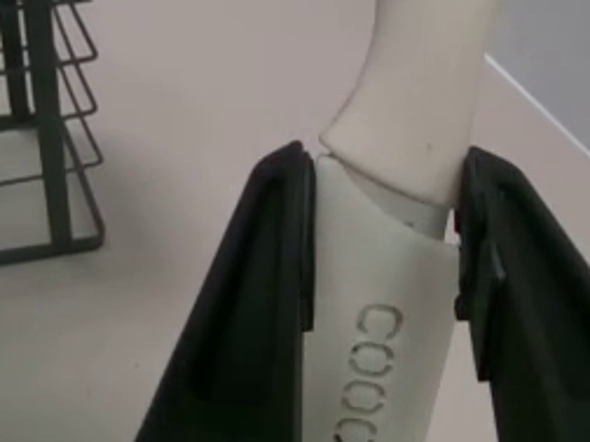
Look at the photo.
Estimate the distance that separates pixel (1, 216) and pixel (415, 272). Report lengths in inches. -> 14.5 in.
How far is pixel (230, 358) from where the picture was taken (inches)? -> 3.3 in.
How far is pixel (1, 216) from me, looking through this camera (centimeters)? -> 43.9 cm.
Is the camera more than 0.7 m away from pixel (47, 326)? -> No.
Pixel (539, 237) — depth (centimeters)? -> 10.3 cm.
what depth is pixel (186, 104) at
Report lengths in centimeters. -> 52.9 cm.
